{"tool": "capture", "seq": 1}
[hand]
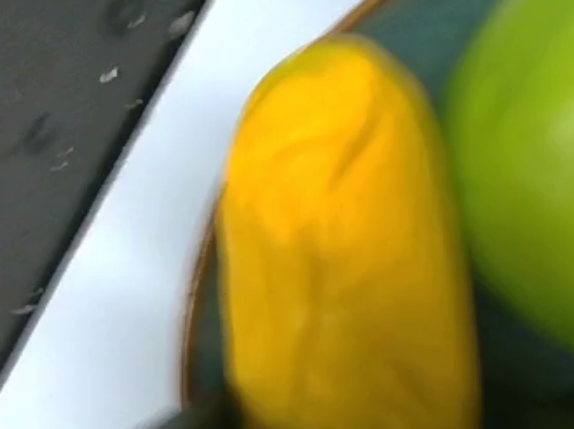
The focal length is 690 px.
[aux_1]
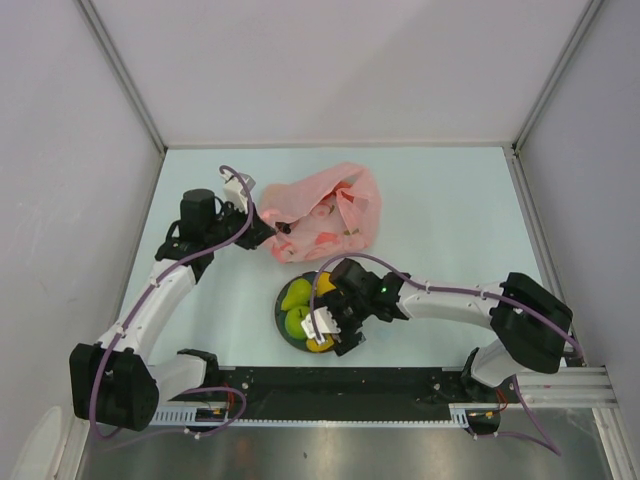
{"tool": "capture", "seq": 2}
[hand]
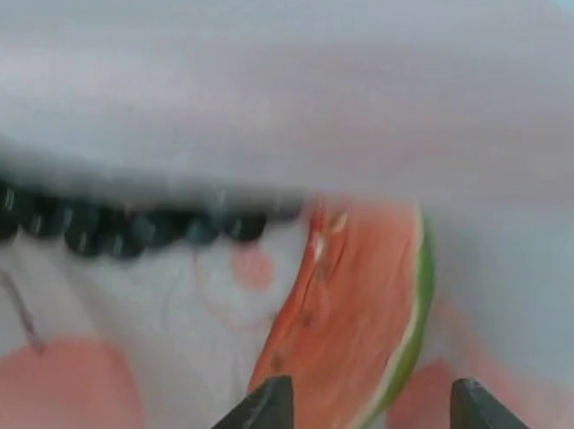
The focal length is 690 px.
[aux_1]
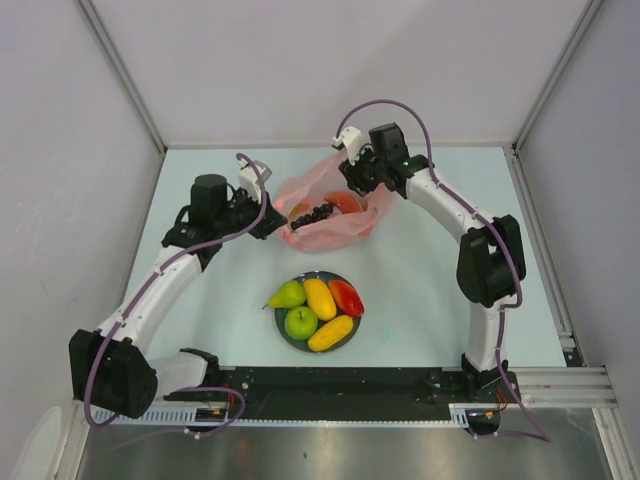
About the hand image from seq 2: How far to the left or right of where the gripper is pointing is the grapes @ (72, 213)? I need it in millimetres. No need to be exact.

left by 119

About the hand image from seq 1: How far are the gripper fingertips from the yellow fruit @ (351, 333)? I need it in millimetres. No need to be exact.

32

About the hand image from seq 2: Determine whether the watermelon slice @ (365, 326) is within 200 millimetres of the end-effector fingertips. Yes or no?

yes

